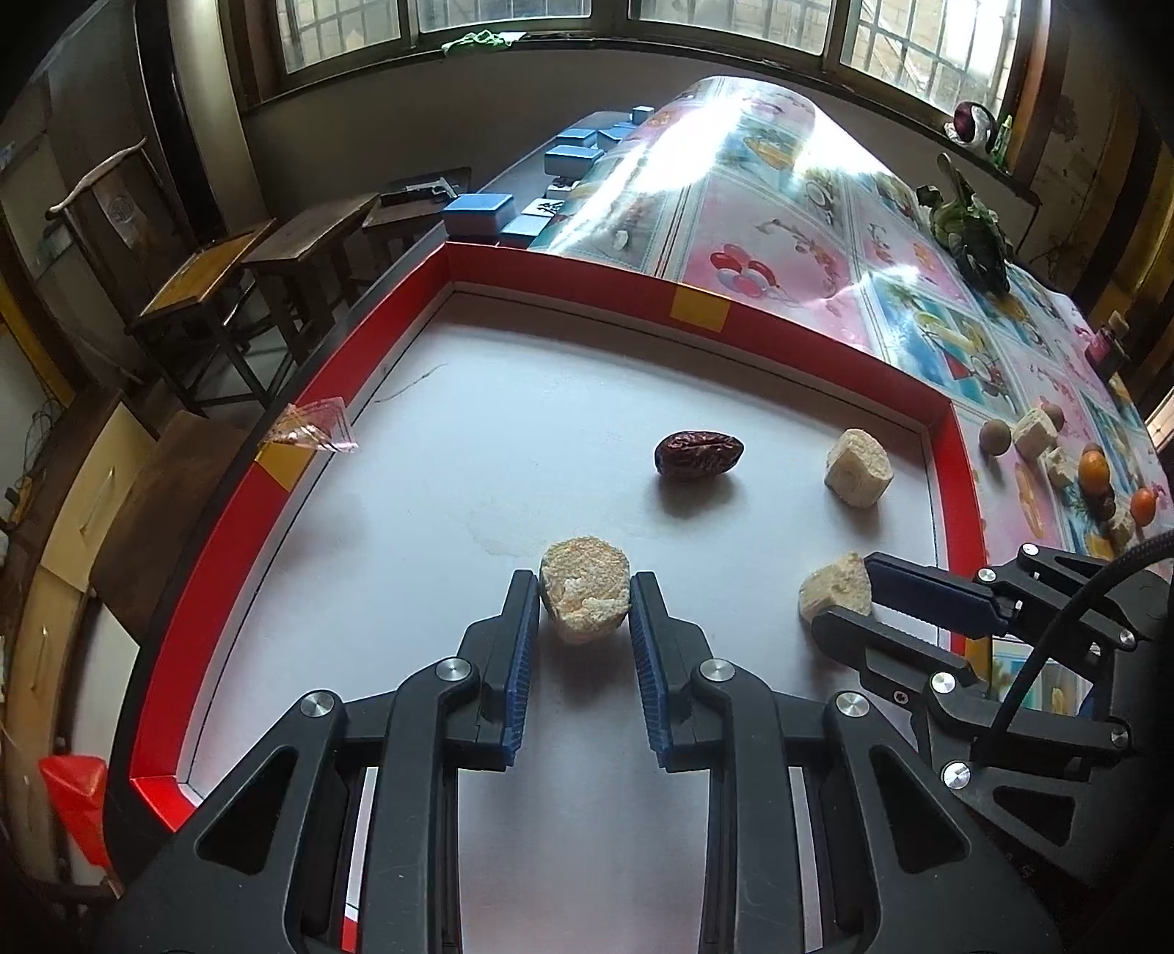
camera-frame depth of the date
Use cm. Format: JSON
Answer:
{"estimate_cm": 14.7}
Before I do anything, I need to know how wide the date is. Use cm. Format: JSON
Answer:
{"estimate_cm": 1.6}
